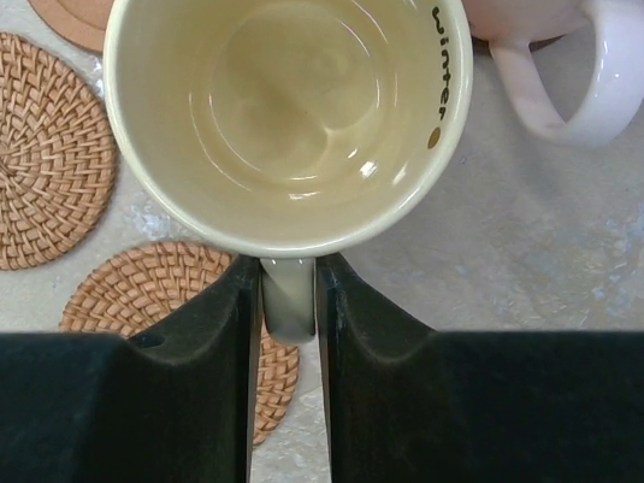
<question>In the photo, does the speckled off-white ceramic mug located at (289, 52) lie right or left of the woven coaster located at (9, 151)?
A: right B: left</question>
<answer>A: right</answer>
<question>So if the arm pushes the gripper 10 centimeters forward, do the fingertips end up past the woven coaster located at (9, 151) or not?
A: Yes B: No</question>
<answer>A: Yes</answer>
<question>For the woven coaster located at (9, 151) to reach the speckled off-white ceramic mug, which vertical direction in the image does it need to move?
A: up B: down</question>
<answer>A: up</answer>
